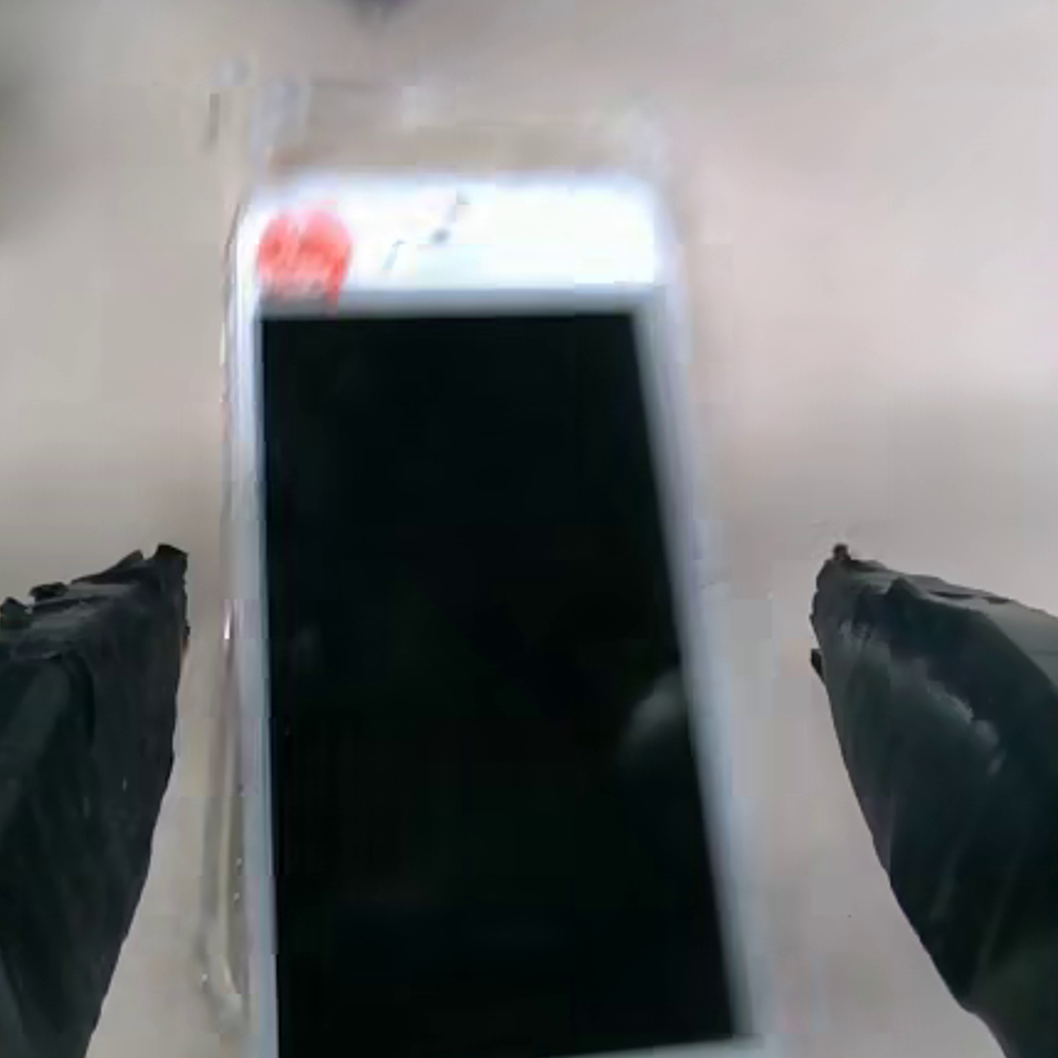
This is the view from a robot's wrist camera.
Given a maximum jaw aperture of 2.4 centimeters, is the little red sticker narrow enough to be grasped between the jaws? Reply YES or NO. YES
With respect to the little red sticker near (304, 247), what is the relative position of the white smartphone near (393, 324) along the camera's left/right, up/down and forward/back axes? (in centimeters) Use signs: + is right and up and forward. 1.2, -1.1, -0.2
